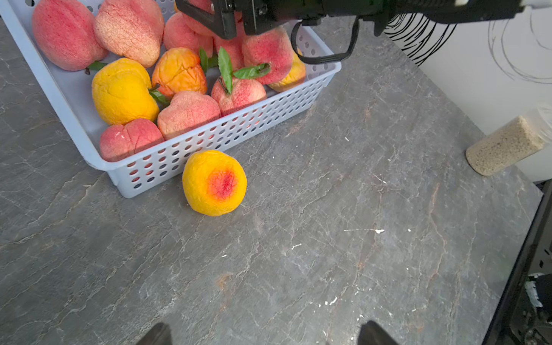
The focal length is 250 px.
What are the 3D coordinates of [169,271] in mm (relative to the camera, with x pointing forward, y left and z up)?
(257, 112, -99)

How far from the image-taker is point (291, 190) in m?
0.355

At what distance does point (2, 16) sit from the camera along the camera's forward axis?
0.781ft

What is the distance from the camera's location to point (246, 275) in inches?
11.09

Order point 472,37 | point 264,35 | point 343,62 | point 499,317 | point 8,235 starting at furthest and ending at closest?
point 472,37
point 343,62
point 499,317
point 264,35
point 8,235

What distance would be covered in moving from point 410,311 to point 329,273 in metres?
0.120

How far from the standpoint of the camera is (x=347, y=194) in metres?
0.385

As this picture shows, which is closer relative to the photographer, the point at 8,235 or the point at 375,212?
the point at 8,235

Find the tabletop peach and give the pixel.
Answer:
(214,182)

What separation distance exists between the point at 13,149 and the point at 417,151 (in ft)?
1.931

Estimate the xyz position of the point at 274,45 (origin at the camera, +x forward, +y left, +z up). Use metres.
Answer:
(0.319, 0.003, 0.143)

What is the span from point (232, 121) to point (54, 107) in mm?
160

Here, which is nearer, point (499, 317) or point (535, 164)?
point (499, 317)

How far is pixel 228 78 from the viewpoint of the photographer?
31.3 cm

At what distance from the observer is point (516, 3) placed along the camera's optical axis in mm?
186

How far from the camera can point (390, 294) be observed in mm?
331

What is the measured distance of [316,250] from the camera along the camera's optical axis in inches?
12.80

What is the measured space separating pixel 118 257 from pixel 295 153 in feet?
0.852
